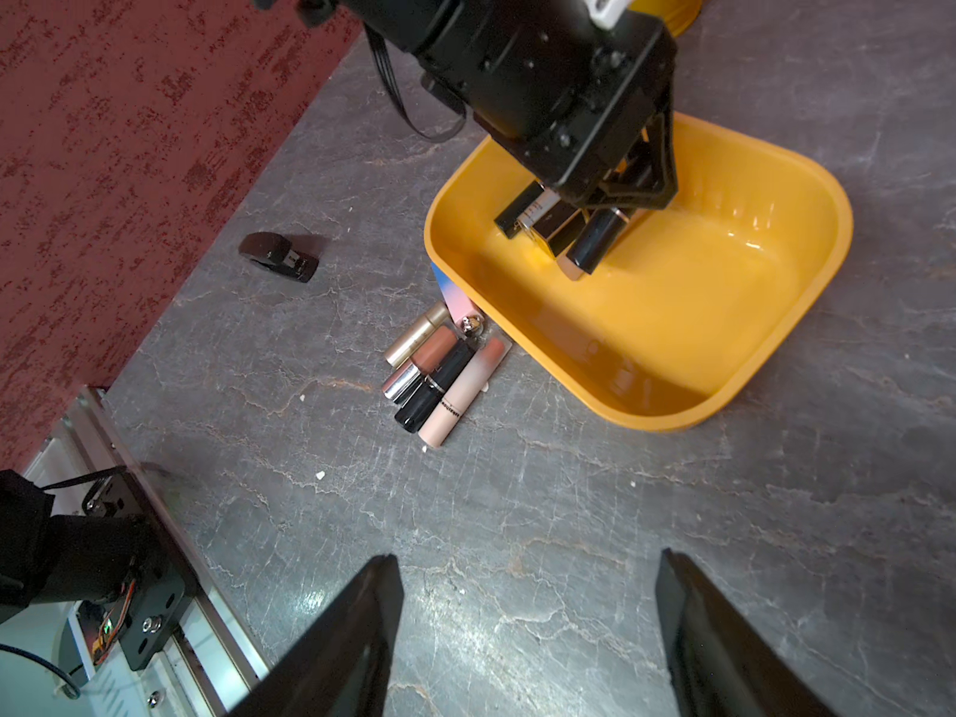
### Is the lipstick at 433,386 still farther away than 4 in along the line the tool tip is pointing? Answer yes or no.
yes

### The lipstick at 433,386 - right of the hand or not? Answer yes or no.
no

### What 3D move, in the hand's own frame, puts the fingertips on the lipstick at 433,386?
left: 2.8 in, then down: 2.9 in, then forward: 7.9 in

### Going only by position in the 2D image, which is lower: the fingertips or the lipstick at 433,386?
the fingertips

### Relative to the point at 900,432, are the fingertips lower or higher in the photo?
lower

